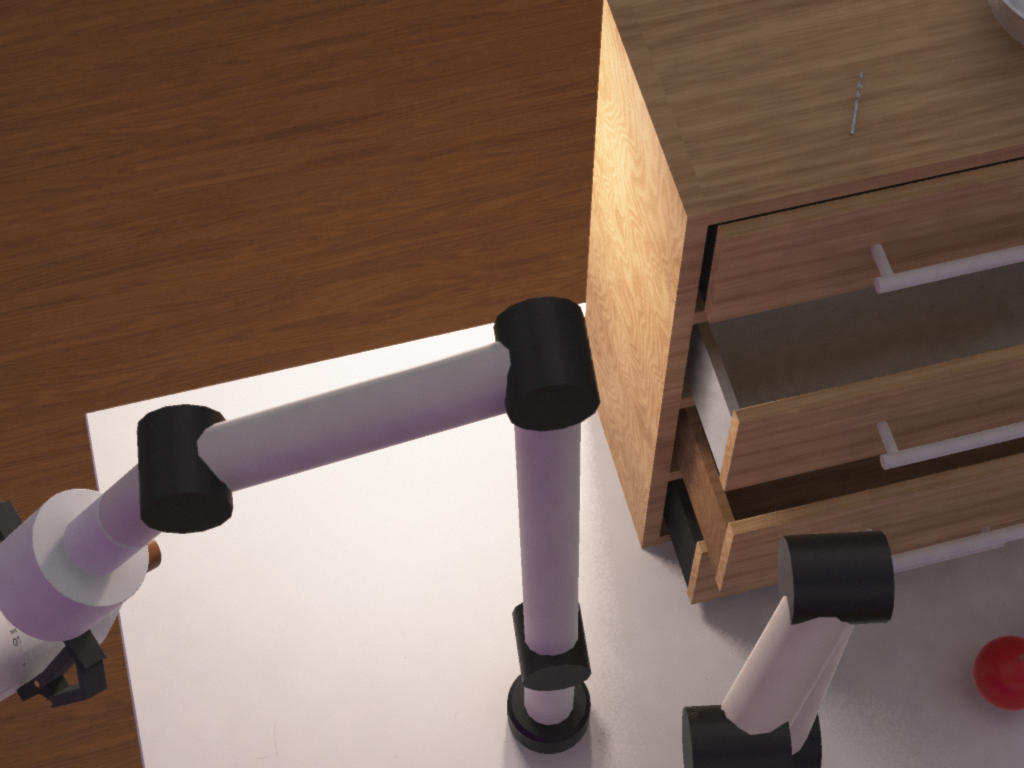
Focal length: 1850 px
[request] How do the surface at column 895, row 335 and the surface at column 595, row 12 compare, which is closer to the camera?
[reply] surface at column 895, row 335
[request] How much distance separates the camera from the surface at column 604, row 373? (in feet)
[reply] 5.4
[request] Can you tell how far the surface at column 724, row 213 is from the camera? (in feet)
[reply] 4.0
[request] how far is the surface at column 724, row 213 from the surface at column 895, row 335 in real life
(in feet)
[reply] 1.0
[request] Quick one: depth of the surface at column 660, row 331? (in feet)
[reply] 4.5
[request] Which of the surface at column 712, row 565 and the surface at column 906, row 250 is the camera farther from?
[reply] surface at column 712, row 565
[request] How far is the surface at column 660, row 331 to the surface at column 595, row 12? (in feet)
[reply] 6.2
